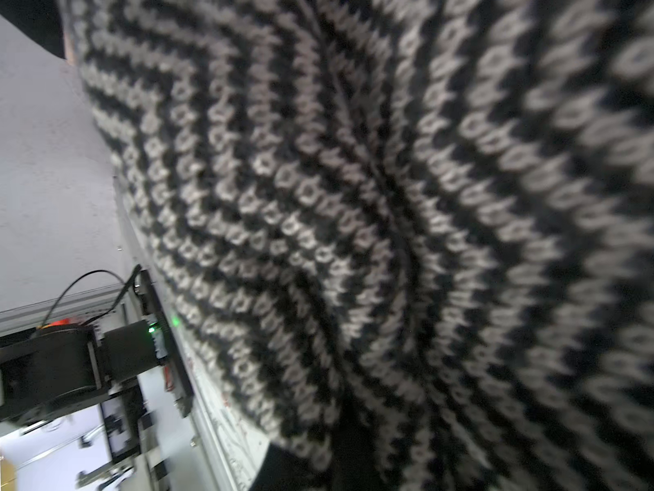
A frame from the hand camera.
**Question:** Which is the more faraway one, point (154, 53) or point (92, 343)?
(1) point (92, 343)
(2) point (154, 53)
**Answer:** (1) point (92, 343)

**Question:** Depth check: which is nearer the camera, point (12, 85) or point (212, 372)?
(1) point (12, 85)
(2) point (212, 372)
**Answer:** (2) point (212, 372)

**Question:** Please tell me the depth of point (121, 174) as seen from the camera.
(1) 1.3 cm
(2) 2.2 cm
(3) 6.5 cm
(4) 3.8 cm
**Answer:** (3) 6.5 cm

**Question:** What's the depth of point (243, 474) in this frame?
(1) 43.4 cm
(2) 24.5 cm
**Answer:** (2) 24.5 cm

**Question:** Calculate the distance from point (212, 372) to point (121, 174).
(1) 2.9 cm
(2) 5.2 cm
**Answer:** (2) 5.2 cm

**Question:** What is the distance between point (154, 53) and point (156, 312), measured point to point?
(1) 70.4 cm
(2) 19.7 cm
(3) 37.3 cm
**Answer:** (3) 37.3 cm

